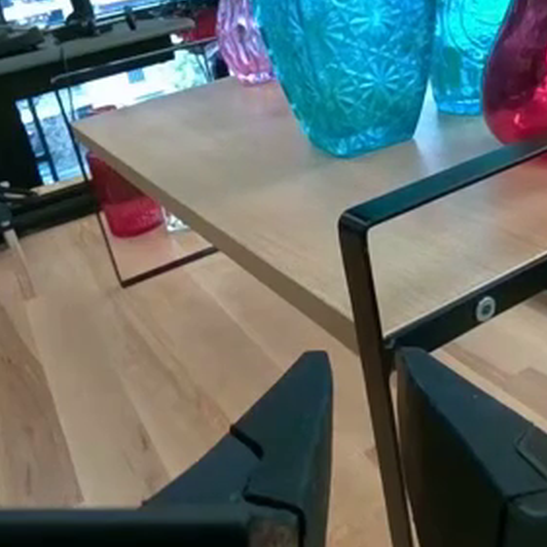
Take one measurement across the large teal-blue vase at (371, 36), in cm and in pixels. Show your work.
Actual size ~ 7.5 cm
Edges: (263, 36), (431, 36)
Size in pixels = 431 - 263 = 168 px
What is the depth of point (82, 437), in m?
0.38
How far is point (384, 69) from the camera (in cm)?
27.4
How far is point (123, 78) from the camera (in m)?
1.13
